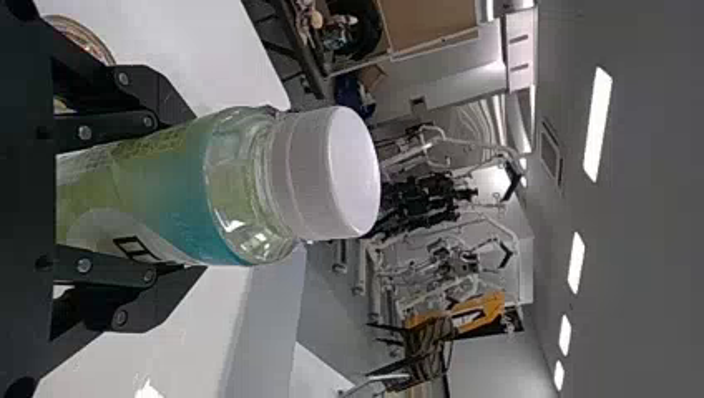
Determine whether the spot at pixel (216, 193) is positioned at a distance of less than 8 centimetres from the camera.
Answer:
Nope
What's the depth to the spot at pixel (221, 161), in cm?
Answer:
It's about 10.3 centimetres away.
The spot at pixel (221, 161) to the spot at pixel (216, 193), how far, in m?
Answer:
About 0.009 metres.
